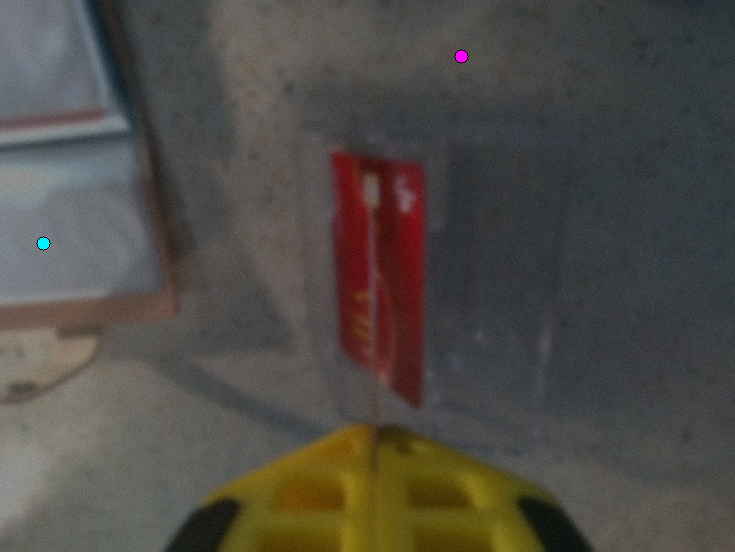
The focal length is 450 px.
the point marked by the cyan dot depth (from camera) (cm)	18
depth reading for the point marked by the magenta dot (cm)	16
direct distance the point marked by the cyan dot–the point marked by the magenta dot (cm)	18
